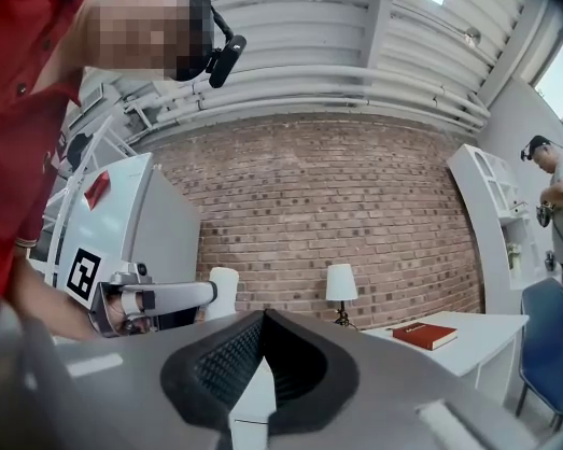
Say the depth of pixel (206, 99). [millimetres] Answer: approximately 1192mm
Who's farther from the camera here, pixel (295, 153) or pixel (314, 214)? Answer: pixel (295, 153)
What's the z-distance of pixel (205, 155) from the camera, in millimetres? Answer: approximately 1302mm
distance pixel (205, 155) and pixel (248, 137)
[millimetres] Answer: approximately 418mm
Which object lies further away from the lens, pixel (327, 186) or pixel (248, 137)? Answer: pixel (248, 137)
